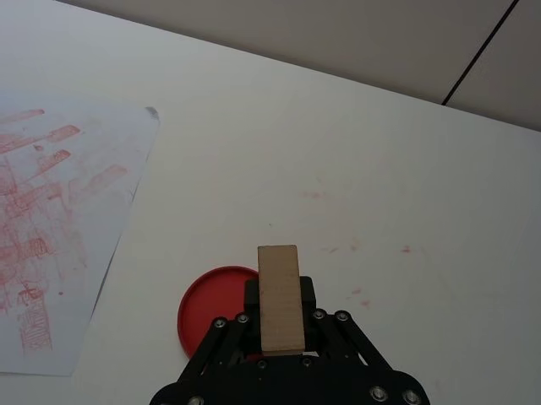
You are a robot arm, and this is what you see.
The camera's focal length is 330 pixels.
(1) quick check: the white counter at (355, 151) or the point at (394, 319) closer to cam? Use a full sentence.
Solution: Between the white counter at (355, 151) and the point at (394, 319), the one more in the foreground is the point at (394, 319).
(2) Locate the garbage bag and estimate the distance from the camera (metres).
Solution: No garbage bag in view, so I can't say.
(3) Check if the point at (500, 362) is closer to camera than the point at (361, 368).
Solution: no
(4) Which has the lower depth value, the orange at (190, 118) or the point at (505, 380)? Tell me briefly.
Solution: The camera can't see the orange from here.
(5) Along the viewing direction, how far away is the point at (156, 259)? Use a full sentence.
Solution: The point at (156, 259) has a depth from the camera of 0.209 m.
